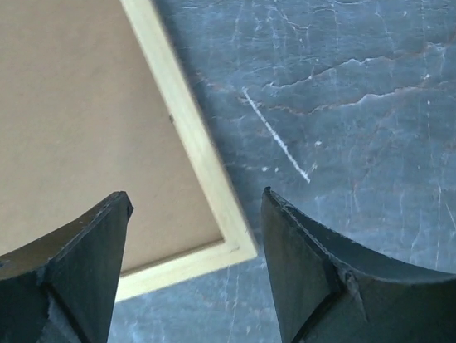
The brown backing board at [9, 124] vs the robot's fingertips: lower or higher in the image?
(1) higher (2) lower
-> (1)
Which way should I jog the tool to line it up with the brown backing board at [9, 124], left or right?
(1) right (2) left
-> (2)
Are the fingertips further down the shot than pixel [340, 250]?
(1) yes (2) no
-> (2)
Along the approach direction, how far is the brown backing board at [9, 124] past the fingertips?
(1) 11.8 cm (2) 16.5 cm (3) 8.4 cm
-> (3)
